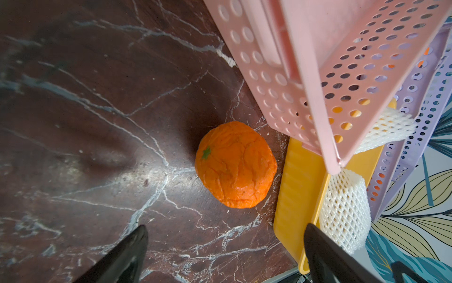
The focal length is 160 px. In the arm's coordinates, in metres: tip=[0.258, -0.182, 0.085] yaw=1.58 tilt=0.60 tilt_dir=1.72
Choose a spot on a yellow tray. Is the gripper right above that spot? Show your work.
Yellow tray: pixel (305, 180)
Spot straight below the gripper: (183, 173)
Error right in the image ≈ 0.133 m
Error up in the image ≈ -0.031 m
Image right, in the arm's axes = (cos(yaw), sin(yaw)) = (cos(1.58), sin(1.58)) = (-0.009, 1.000)
Image up, in the arm's axes = (-sin(yaw), cos(yaw)) = (-1.000, -0.009)
Move = error right × image right + error up × image up = 0.133 × (-0.009, 1.000) + (-0.031) × (-1.000, -0.009) = (0.030, 0.133) m
Goal = tip + move = (0.258, -0.182) + (0.030, 0.133) = (0.288, -0.049) m
Distance to move = √(0.030² + 0.133²) = 0.136 m
Lined up (within 0.02 m)? 0.136 ≥ 0.02, so no
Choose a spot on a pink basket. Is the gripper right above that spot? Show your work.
Pink basket: pixel (325, 57)
Spot straight below the gripper: (183, 173)
Error right in the image ≈ 0.193 m
Error up in the image ≈ 0.098 m
Image right, in the arm's axes = (cos(yaw), sin(yaw)) = (cos(1.58), sin(1.58)) = (-0.009, 1.000)
Image up, in the arm's axes = (-sin(yaw), cos(yaw)) = (-1.000, -0.009)
Move = error right × image right + error up × image up = 0.193 × (-0.009, 1.000) + 0.098 × (-1.000, -0.009) = (-0.100, 0.192) m
Goal = tip + move = (0.258, -0.182) + (-0.100, 0.192) = (0.158, 0.010) m
Distance to move = √((-0.100)² + 0.192²) = 0.216 m
Lined up (within 0.02 m)? 0.216 ≥ 0.02, so no
